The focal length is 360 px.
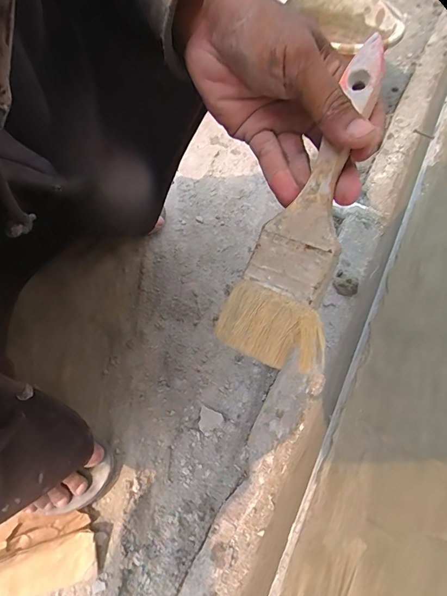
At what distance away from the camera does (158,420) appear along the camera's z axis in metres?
0.495

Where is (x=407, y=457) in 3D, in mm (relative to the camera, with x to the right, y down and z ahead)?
(123, 107, 244)

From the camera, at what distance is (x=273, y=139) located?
0.230 meters

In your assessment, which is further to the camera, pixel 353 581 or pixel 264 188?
pixel 264 188

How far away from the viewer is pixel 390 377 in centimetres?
27.2

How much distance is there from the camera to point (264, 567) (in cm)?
35.5

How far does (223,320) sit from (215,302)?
1.155ft

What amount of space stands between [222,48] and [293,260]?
0.128 metres

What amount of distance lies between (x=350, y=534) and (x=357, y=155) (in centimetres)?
22.3

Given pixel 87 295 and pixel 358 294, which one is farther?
pixel 87 295

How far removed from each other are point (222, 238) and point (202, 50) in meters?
0.429

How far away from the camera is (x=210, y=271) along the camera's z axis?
610mm

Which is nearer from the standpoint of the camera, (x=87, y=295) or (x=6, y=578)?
(x=6, y=578)

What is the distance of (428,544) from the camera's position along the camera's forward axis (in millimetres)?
222

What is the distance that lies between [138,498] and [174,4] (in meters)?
0.474

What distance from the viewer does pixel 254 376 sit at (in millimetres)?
529

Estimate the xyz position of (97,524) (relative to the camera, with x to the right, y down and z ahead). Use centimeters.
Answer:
(-15.1, 27.1, 43.6)

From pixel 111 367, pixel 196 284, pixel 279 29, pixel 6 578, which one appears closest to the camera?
pixel 279 29

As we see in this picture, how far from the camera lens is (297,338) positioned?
8.14 inches

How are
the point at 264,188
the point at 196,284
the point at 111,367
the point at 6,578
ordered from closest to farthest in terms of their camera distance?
the point at 6,578 < the point at 111,367 < the point at 196,284 < the point at 264,188

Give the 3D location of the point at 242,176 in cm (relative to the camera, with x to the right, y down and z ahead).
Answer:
(3.8, -23.9, 71.6)

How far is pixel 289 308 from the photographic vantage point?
209 millimetres

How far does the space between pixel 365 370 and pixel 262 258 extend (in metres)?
0.122
